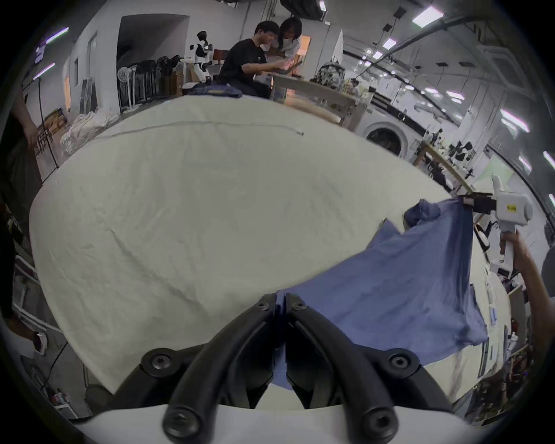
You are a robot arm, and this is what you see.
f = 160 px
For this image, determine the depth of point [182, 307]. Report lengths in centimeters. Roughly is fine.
The depth of point [182, 307] is 15cm.
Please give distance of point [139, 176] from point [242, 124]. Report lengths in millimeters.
Taking depth into account, point [139, 176] and point [242, 124] are 338mm apart.
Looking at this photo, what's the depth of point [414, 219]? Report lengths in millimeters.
Along the camera's viewing axis, point [414, 219] is 324mm out.
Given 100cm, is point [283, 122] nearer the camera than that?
Yes.
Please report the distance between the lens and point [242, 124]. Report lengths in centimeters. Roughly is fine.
Looking through the camera, point [242, 124] is about 44cm away.
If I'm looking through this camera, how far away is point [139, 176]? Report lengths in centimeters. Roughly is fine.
In camera coordinates, point [139, 176] has a depth of 23cm.
